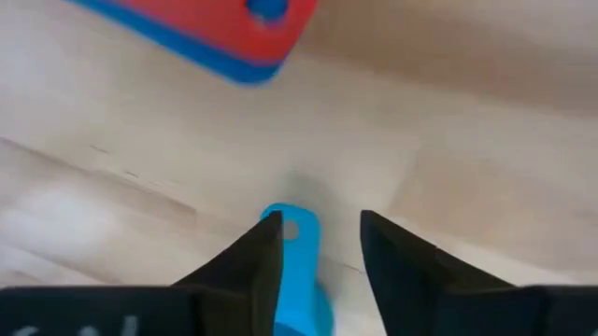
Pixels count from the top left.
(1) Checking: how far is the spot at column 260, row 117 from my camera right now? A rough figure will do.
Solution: About 15 centimeters
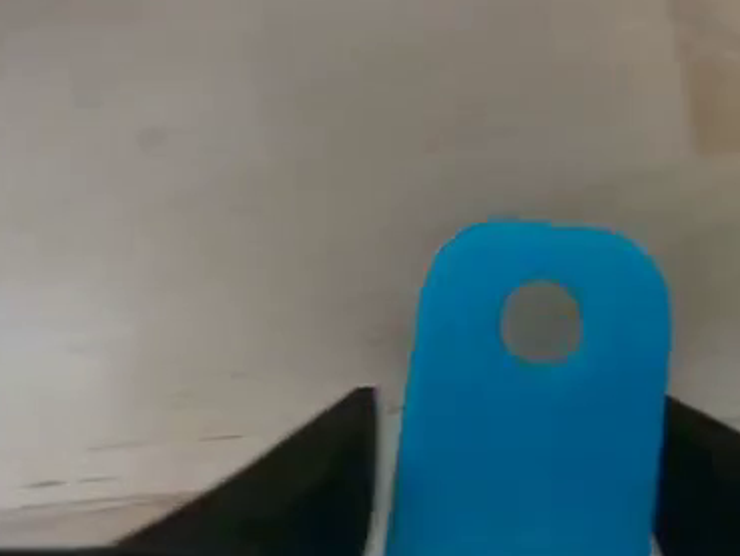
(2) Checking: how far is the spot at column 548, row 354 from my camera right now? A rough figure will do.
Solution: About 10 centimeters
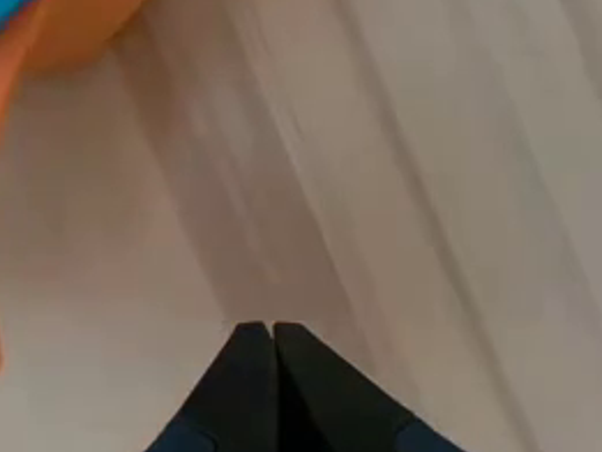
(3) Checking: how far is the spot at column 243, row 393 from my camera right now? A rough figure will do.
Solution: About 8 centimeters
